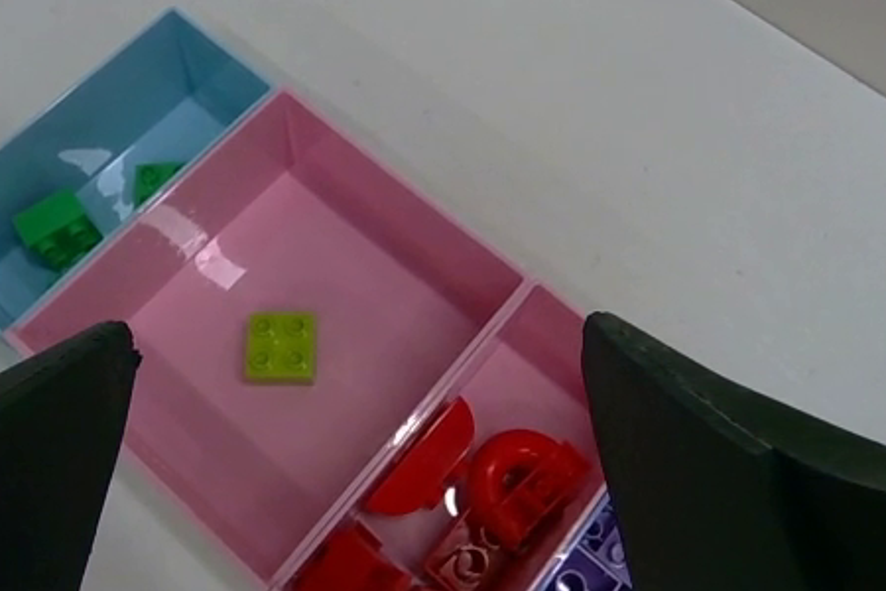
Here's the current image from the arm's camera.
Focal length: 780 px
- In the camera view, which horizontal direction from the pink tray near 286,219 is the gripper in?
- right
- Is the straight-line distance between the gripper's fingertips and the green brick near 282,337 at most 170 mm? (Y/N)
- N
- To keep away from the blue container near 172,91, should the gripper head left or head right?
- right
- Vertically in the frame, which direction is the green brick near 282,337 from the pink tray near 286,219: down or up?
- down
